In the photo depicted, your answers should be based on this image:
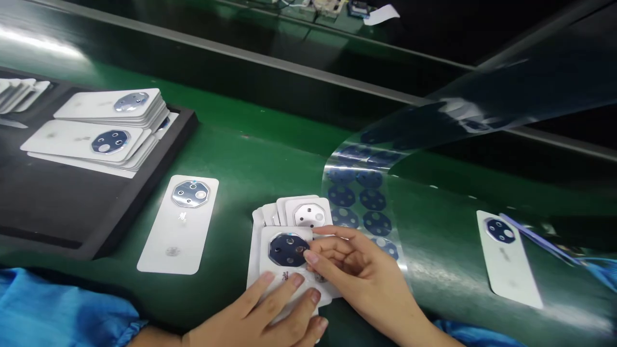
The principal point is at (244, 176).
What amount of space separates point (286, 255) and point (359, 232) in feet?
0.309

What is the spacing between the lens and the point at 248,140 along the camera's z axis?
281 millimetres

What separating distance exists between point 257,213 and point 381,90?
1.715 feet

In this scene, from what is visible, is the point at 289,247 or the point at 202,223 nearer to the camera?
the point at 289,247

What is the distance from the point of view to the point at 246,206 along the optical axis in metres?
0.233

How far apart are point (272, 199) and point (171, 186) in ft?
0.522

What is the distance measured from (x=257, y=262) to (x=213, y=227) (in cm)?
8.3

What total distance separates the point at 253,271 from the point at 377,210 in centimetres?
23.7

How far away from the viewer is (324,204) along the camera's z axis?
0.234m

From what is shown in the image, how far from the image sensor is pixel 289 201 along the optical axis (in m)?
0.222

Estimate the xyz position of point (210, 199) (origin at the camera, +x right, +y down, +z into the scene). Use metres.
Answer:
(-0.052, 0.046, 0.233)

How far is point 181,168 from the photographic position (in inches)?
9.83

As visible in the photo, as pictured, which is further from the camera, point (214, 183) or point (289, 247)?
point (214, 183)

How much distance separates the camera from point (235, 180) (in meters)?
0.249

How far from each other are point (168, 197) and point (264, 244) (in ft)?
0.529

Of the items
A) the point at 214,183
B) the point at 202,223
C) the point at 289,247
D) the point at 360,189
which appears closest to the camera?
the point at 289,247

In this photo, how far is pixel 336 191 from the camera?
0.859 feet

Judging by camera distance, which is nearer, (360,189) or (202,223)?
(202,223)

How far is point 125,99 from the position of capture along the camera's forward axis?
0.738ft

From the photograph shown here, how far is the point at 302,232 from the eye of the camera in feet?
0.700

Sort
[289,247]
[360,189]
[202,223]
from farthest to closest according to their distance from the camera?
[360,189] > [202,223] > [289,247]

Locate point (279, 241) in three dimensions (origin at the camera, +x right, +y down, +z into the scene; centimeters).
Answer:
(4.5, 11.1, 19.6)

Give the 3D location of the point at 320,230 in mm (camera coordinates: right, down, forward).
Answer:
(97, 91, 195)
